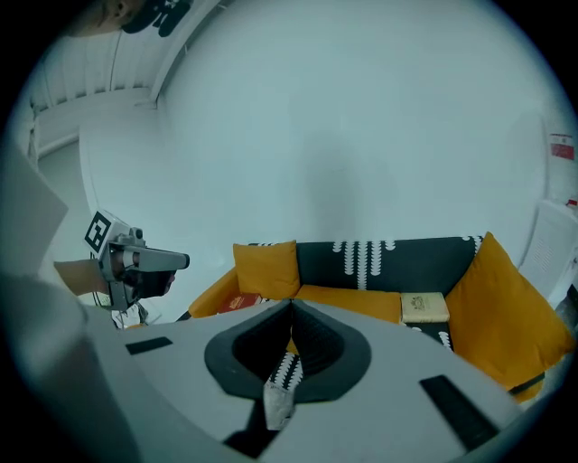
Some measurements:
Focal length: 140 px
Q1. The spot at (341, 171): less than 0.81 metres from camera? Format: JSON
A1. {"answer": true}

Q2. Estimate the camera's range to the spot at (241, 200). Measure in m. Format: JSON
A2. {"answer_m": 0.892}

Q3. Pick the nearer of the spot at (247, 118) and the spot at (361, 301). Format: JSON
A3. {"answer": "spot at (361, 301)"}

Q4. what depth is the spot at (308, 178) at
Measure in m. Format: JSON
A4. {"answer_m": 0.660}

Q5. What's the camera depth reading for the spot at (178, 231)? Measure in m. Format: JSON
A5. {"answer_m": 1.162}

